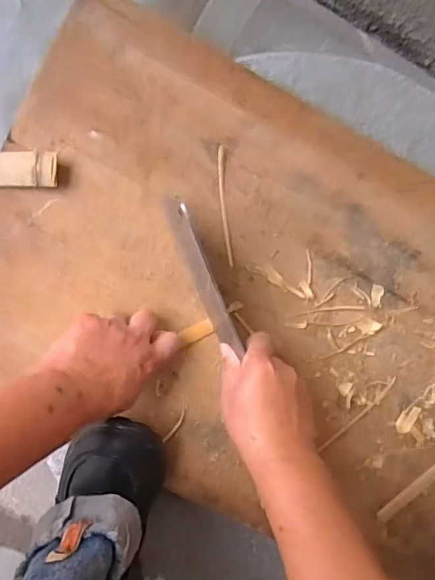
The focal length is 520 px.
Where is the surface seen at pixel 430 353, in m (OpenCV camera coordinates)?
(0.224, 0.069, 0.554)

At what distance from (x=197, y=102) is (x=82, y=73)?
113mm

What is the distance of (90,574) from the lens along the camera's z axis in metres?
0.291

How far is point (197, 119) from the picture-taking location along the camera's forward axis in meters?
0.524

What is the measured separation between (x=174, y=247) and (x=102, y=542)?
285 mm

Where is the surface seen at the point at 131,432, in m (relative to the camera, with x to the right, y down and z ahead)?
(-0.076, 0.125, 0.441)

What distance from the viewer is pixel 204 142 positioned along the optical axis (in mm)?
525

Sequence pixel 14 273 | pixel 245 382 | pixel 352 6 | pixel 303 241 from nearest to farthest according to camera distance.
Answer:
pixel 245 382, pixel 14 273, pixel 303 241, pixel 352 6

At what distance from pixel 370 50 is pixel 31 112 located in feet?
1.338

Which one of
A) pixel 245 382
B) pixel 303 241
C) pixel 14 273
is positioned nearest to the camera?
pixel 245 382

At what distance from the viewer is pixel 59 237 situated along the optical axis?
494mm

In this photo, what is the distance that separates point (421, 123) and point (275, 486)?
42.8cm

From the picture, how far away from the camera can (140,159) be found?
51.3 centimetres

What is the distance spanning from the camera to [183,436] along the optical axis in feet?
1.656

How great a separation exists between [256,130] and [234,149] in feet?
0.094

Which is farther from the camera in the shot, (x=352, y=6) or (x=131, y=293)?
(x=352, y=6)

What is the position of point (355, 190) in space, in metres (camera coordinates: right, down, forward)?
(0.139, -0.100, 0.547)

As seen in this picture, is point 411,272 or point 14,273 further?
point 411,272

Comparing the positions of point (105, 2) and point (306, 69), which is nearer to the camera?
point (105, 2)

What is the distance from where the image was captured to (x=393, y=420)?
0.542m

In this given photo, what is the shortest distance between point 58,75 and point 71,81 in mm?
13

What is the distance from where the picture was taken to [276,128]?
53.6 centimetres

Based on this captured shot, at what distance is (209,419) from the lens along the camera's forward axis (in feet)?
1.672
